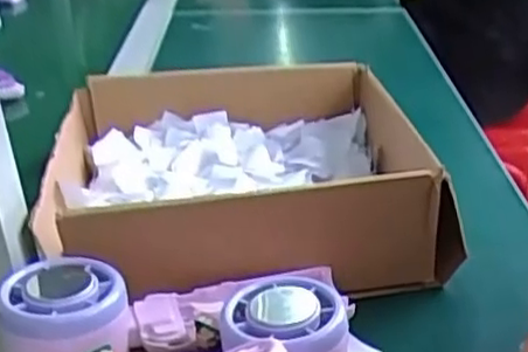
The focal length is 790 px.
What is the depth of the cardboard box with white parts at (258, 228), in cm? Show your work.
Edges: (30, 217), (461, 217)
Actual span ≈ 28.1 cm
Span in the image = 461 - 30 = 431 px
Distance = focal length · actual span / span in the image = 790 · 28.1 / 431 = 51.5 cm
